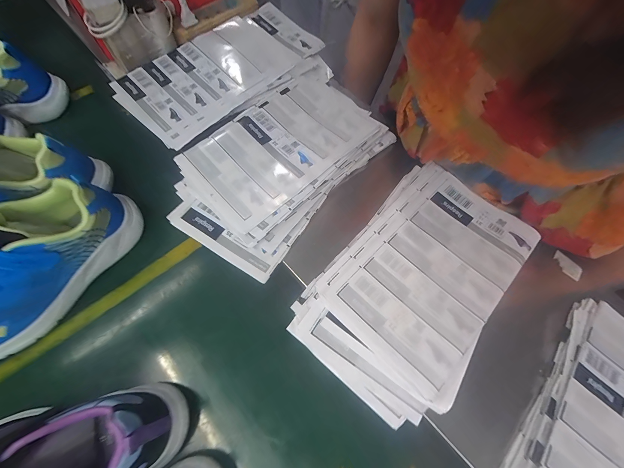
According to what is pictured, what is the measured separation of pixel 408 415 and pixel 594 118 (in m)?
0.26

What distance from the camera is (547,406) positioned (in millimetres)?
267

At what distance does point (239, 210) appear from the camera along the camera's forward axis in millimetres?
328

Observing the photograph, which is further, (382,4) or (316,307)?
(382,4)

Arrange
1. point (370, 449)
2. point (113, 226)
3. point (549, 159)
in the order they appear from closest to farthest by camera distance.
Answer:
1. point (549, 159)
2. point (370, 449)
3. point (113, 226)

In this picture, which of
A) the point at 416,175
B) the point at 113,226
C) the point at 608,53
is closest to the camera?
the point at 608,53

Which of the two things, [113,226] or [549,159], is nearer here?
[549,159]

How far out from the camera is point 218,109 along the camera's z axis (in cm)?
40.2

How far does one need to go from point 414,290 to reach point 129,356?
31.9 cm

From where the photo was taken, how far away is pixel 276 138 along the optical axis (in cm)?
38.0

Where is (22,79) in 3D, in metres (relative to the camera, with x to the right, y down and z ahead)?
(-0.399, -0.212, 0.384)

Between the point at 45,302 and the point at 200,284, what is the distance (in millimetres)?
154

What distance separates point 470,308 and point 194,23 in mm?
569

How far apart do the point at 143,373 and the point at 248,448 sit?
0.446 feet

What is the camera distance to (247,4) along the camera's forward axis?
19.11 inches

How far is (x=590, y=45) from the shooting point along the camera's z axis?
0.422 ft

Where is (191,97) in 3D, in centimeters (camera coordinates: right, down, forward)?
(-17.7, -20.0, 40.9)

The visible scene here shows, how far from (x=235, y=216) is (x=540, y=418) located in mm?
368

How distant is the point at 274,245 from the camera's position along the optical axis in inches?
13.00

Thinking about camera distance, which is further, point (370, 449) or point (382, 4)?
point (382, 4)

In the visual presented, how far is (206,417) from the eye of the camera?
0.29m

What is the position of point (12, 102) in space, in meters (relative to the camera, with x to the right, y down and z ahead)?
(-0.424, -0.186, 0.395)

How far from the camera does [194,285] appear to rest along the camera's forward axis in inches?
13.07
